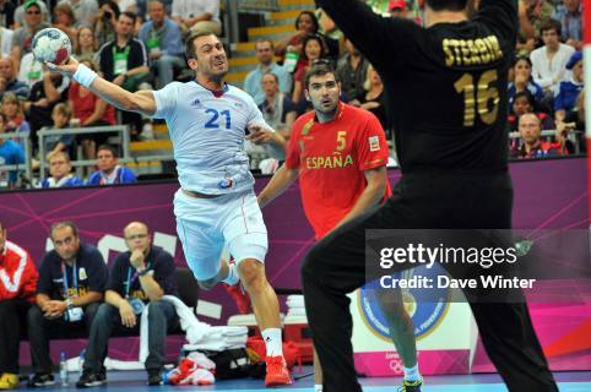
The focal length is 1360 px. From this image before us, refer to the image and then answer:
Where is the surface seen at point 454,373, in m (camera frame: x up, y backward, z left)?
(-1.80, -13.84, -1.62)

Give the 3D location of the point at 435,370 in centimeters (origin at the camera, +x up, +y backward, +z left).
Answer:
(-177, -1380, -143)

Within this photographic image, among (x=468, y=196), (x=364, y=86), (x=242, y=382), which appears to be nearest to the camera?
(x=468, y=196)

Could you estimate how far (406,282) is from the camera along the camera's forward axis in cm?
1206

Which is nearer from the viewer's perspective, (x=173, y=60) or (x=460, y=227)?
(x=460, y=227)

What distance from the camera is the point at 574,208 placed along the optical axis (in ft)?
46.6

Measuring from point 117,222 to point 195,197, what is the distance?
206 inches

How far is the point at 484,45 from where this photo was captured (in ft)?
22.0

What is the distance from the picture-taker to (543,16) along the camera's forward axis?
18.0 m

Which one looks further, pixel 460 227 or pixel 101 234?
pixel 101 234

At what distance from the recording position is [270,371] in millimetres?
10123

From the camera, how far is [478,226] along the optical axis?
6621mm

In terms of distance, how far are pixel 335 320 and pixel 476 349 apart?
724 centimetres

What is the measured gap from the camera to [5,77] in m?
20.9

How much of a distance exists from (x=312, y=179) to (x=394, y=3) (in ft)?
20.3

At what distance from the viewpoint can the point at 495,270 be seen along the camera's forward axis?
22.5 ft

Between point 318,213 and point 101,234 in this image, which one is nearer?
point 318,213

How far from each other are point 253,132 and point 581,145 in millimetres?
5492

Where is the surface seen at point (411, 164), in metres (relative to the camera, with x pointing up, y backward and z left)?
(0.16, -6.74, -0.58)

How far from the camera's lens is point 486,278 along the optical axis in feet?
22.3

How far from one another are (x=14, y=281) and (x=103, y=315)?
1339 mm

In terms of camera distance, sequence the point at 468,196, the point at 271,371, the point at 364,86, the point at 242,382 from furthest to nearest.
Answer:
the point at 364,86 > the point at 242,382 > the point at 271,371 > the point at 468,196

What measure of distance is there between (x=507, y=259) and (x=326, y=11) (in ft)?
5.12
